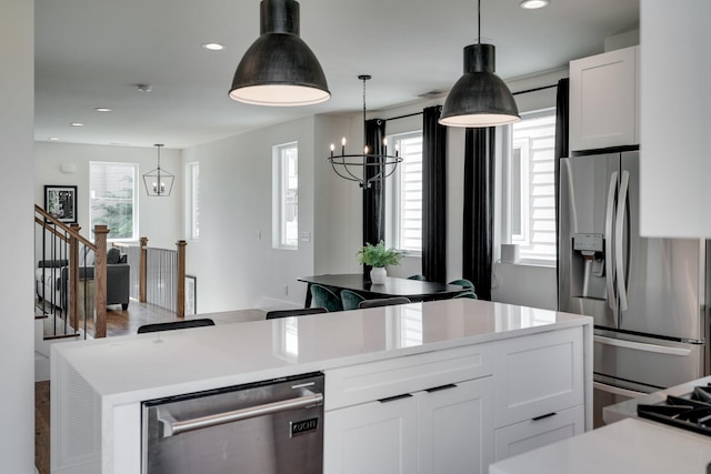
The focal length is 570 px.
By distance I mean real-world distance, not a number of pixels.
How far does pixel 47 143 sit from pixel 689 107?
36.2 feet

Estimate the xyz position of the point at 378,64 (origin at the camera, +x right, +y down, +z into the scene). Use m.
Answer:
(0.19, -1.47, 4.88)

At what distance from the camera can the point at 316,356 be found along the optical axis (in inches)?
74.2

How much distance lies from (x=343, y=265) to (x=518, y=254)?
2744 mm

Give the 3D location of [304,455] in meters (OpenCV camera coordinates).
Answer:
(-0.16, 0.67, 1.76)

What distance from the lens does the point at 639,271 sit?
10.9ft

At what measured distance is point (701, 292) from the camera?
3.10m

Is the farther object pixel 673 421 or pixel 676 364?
pixel 676 364

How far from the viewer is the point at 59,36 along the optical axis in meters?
4.20

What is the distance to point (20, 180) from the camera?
291 cm

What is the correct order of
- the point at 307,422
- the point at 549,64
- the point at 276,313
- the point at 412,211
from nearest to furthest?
the point at 307,422, the point at 276,313, the point at 549,64, the point at 412,211

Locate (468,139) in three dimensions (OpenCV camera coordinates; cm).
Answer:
(108, -93, 546)

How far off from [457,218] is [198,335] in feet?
13.1

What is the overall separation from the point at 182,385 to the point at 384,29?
312 cm

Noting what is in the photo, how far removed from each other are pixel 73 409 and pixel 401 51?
3578mm

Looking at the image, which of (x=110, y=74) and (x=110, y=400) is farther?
(x=110, y=74)

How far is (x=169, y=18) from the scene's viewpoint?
3.80 m

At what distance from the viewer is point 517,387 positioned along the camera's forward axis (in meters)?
2.39

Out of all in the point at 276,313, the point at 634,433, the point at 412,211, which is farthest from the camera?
the point at 412,211

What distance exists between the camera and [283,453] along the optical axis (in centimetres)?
172

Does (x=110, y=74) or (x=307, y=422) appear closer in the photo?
(x=307, y=422)

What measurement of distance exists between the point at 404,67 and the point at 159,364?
3.81m

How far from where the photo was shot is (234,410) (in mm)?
1627
